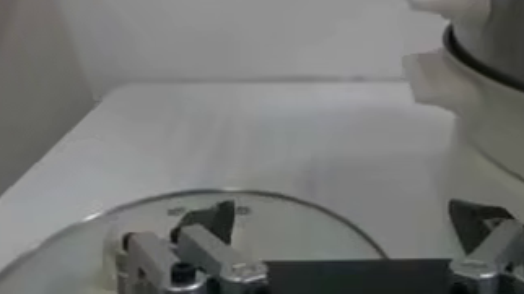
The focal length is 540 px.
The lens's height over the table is ten inches.
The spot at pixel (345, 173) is zero inches above the table.
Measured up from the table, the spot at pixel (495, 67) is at six inches.
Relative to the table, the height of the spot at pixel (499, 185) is three inches.
